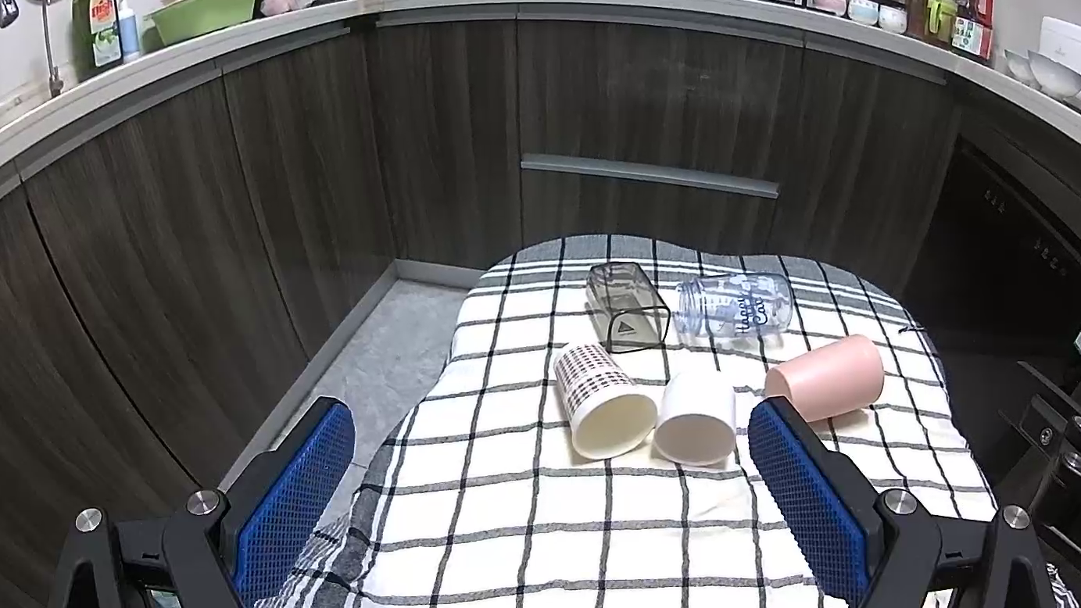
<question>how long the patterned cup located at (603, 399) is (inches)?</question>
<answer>4.0 in</answer>
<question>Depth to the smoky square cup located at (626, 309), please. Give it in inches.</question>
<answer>21.3 in</answer>
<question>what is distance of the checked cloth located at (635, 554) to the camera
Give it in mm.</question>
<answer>302 mm</answer>
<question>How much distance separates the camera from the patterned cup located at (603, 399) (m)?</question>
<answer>0.350 m</answer>
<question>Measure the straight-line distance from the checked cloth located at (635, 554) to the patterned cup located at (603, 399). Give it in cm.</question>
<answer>12.3 cm</answer>
